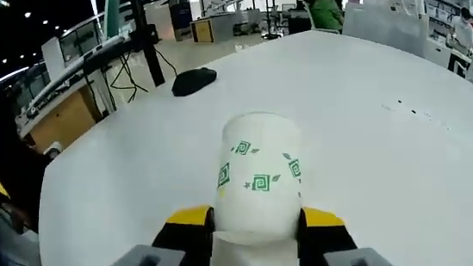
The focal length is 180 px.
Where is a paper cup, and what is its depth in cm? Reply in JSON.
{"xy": [258, 201], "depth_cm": 9.0}
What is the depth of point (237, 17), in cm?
428.9
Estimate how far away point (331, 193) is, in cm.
14.8
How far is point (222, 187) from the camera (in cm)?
10.4
